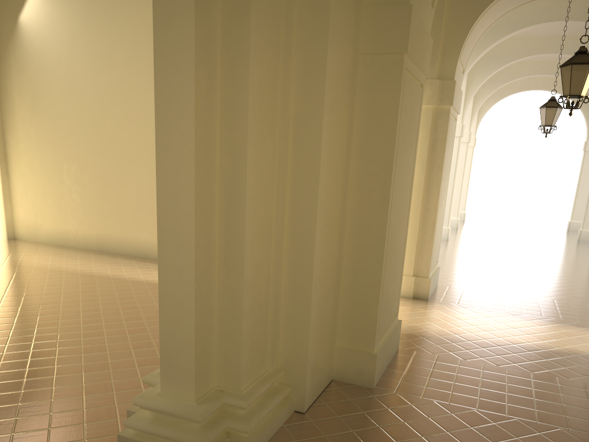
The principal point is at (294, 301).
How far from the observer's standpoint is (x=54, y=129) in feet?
41.0

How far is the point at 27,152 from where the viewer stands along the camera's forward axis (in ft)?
42.6

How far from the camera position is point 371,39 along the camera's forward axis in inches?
197

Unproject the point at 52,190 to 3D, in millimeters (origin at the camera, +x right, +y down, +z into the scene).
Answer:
(-6225, -2861, 12965)

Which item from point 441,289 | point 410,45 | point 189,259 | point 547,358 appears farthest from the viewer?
point 441,289

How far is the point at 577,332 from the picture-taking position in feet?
27.4

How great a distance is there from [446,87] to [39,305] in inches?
310

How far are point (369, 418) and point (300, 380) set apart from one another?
2.68ft

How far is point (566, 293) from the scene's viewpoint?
11.1 metres

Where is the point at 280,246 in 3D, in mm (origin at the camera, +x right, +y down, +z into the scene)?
(-127, -515, 4736)

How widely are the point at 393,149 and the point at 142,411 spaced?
355 cm

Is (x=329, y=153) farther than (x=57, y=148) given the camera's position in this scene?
No

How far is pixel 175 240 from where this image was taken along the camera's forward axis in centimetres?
396

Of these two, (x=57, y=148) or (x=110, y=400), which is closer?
(x=110, y=400)

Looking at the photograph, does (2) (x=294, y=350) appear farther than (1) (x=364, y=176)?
No

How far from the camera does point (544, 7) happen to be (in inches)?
489

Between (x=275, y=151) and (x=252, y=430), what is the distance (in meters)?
2.48

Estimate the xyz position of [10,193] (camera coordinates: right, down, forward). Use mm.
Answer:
(-7639, -2898, 13556)

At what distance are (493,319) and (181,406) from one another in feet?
21.2

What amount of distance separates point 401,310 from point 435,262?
6.78ft

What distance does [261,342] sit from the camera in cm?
474

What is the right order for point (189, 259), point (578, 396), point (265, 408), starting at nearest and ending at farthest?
point (189, 259) → point (265, 408) → point (578, 396)

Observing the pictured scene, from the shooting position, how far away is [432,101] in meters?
8.96
